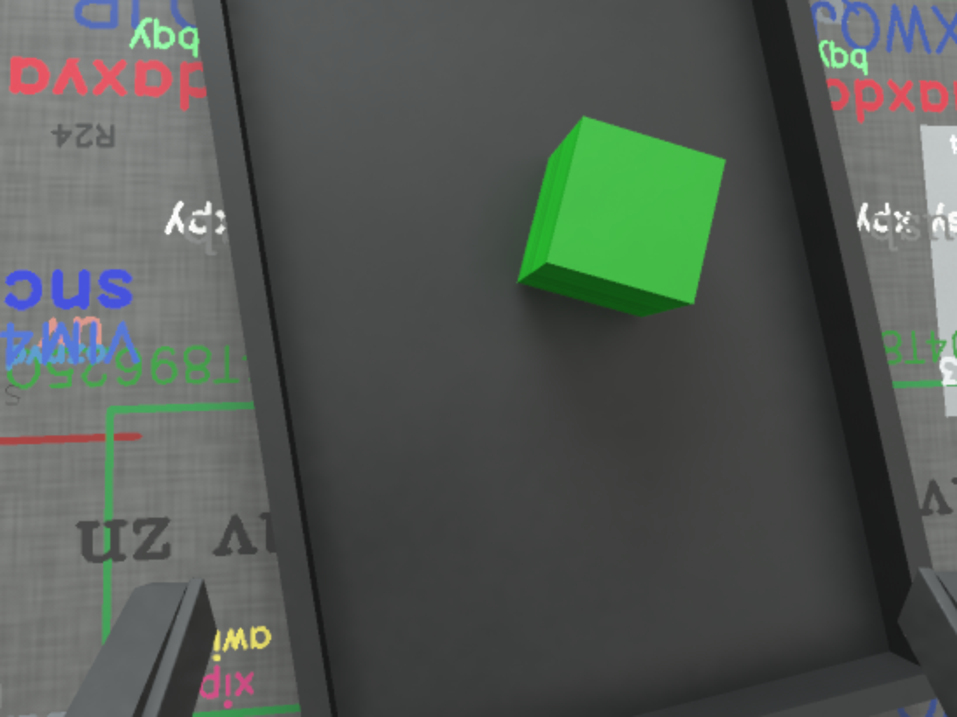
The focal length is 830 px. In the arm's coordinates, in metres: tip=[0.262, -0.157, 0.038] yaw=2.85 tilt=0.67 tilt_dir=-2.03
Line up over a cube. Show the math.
Cube: pixel (621, 221)
Going straight down, the gripper lands at: (469, 503)
Error right in the image ~ 0.026 m
Error up in the image ~ 0.056 m
Image right, in the arm's axes = (cos(yaw), sin(yaw)) = (cos(2.85), sin(2.85)) = (-0.958, 0.287)
Image up, in the arm's axes = (-sin(yaw), cos(yaw)) = (-0.287, -0.958)
Move = error right * image right + error up * image up = 0.026 * (-0.958, 0.287) + 0.056 * (-0.287, -0.958) = (-0.041, -0.046) m
Target = tip + move = (0.262, -0.157) + (-0.041, -0.046) = (0.221, -0.203) m
Length of the move = sqrt((-0.041)**2 + (-0.046)**2) = 0.062 m
Lined up before moving (within 0.02 m)? 0.062 >= 0.02, so no
